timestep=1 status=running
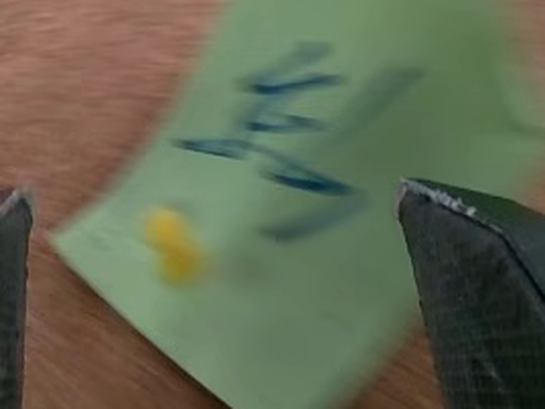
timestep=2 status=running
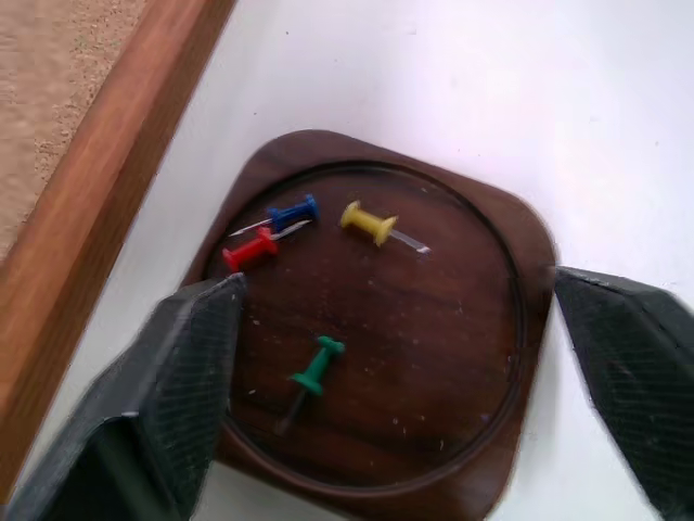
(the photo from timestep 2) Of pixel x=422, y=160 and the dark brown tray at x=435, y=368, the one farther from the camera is pixel x=422, y=160.
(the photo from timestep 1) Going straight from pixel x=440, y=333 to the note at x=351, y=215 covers 0.034 m.
